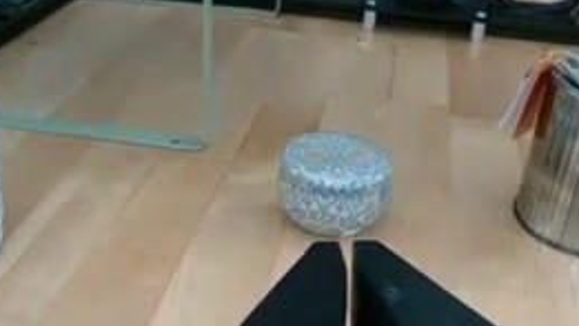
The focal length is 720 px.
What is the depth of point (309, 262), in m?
0.096
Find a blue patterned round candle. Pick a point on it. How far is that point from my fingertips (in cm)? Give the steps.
Where the fingertips would meet: pixel (341, 273), depth ≈ 11.0 cm
Blue patterned round candle: pixel (336, 171), depth ≈ 37.6 cm
Forward = object depth - fingertip depth = 37.6 - 11.0 = 26.6 cm
Right of the fingertips ≈ 2.2 cm
Down from the fingertips ≈ -0.7 cm
Total distance = √(forward² + right² + down²) = √(26.6² + 2.2² + (-0.7)²) = 26.7 cm
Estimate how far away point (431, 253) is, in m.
0.378
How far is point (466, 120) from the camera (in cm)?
52.8
